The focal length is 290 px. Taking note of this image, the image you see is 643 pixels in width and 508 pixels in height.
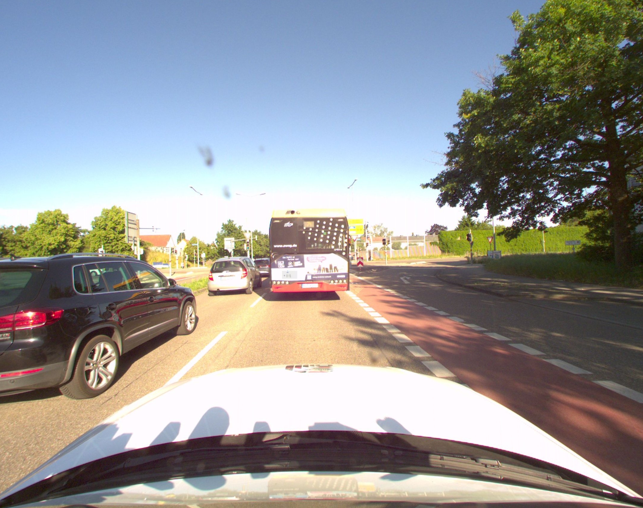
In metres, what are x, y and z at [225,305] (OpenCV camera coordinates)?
(-3.17, 1.66, 9.33)

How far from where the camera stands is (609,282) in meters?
11.1

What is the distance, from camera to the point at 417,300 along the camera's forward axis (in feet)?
31.5

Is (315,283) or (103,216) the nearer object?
(315,283)

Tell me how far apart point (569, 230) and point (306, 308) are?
281 feet

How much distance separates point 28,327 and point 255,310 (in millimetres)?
5488

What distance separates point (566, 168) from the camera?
12.3m

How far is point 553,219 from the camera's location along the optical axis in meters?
17.2

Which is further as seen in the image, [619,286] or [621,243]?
[621,243]

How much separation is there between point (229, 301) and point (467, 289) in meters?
9.66

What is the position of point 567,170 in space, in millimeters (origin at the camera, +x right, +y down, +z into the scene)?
(9472, -3198, 11800)

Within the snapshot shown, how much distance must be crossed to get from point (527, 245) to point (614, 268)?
66.0m

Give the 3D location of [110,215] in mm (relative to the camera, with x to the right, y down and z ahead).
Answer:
(-40399, -7250, 53167)

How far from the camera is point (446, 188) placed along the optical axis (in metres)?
12.7

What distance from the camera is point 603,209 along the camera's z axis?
16529 millimetres

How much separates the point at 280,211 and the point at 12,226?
77.5 meters

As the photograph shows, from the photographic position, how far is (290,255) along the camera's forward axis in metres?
9.15

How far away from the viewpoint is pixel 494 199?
16663 millimetres

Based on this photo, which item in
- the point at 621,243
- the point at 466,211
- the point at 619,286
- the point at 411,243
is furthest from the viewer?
the point at 411,243

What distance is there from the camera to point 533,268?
48.2ft

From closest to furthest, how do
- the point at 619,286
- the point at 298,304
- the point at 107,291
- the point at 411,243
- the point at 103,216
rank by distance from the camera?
the point at 107,291
the point at 298,304
the point at 619,286
the point at 103,216
the point at 411,243

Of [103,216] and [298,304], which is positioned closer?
[298,304]

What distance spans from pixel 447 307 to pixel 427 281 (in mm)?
7744
